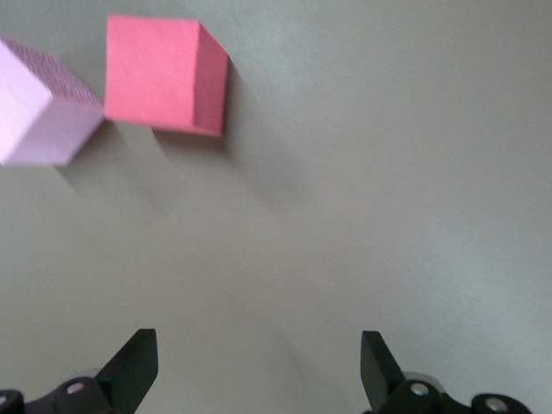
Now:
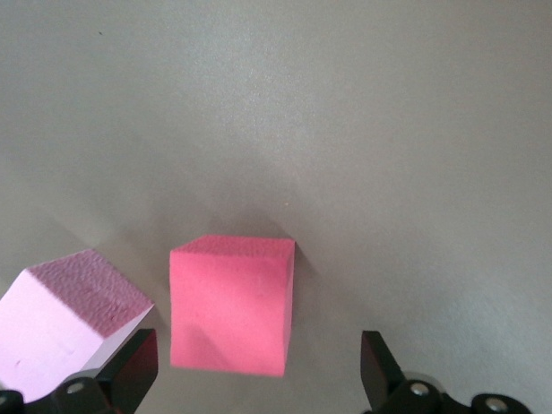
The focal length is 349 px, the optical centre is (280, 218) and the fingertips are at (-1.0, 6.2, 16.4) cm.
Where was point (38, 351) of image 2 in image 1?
[0, 104]
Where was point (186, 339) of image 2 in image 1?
[118, 92]
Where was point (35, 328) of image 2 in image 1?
out of view
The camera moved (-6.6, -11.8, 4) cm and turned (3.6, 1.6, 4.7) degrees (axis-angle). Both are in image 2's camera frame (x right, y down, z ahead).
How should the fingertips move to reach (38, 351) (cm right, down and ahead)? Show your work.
Match in image 1: (0, 104)
Lens distortion: small
Without the rotation = (0, 104) rotated by (-3.6, -1.6, -4.7) degrees = (-19, 149)
Disparity in y = 149 - 351 = -202 px
Pixels from centre = 149 - 218 = -69 px
Depth = (focal length × move down - pixels from centre × move ahead) / disparity = (349 × (-11.8) - (-69) × 4) / (-202) = (-4118.2 - (-276)) / (-202) = -3842.2 / (-202) = 19.0 cm
Right of the camera ≈ -13.4 cm
Down from the camera ≈ 7.3 cm
Offset = (right, down, depth) - fingertips = (-13.4, 7.3, 19.0) - (-1.0, 6.2, 16.4) = (-12.4, 1.1, 2.6) cm
Between the fingers? no
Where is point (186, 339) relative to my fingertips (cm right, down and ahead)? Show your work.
Match in image 1: (118, 92)
Lens distortion: small
Without the rotation = (118, 92) rotated by (-3.6, -1.6, -4.7) degrees = (100, 129)
Disparity in y = 129 - 339 = -210 px
Pixels from centre = 129 - 218 = -89 px
Depth = (focal length × move down - pixels from centre × move ahead) / disparity = (349 × (-11.8) - (-89) × 4) / (-210) = (-4118.2 - (-356)) / (-210) = -3762.2 / (-210) = 17.9 cm
Right of the camera = (x - centre x) × depth / focal length = (186 - 280) × 17.9 / 349 = -4.8 cm
Down from the camera = (y - centre y) × depth / focal length = (339 - 218) × 17.9 / 349 = 6.2 cm
Offset = (right, down, depth) - fingertips = (-4.8, 6.2, 17.9) - (-1.0, 6.2, 16.4) = (-3.8, 0.0, 1.5) cm
Between the fingers? maybe
